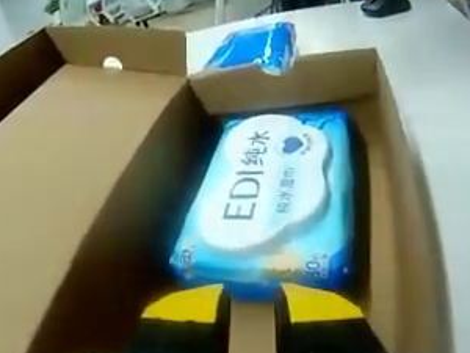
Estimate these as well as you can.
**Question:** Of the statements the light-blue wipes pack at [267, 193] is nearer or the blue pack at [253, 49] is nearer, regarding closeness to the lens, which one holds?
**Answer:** the light-blue wipes pack is nearer

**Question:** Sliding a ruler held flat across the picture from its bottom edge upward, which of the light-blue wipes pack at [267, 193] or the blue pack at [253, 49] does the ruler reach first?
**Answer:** the light-blue wipes pack

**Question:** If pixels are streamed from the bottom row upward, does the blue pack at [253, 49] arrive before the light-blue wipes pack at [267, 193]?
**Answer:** no

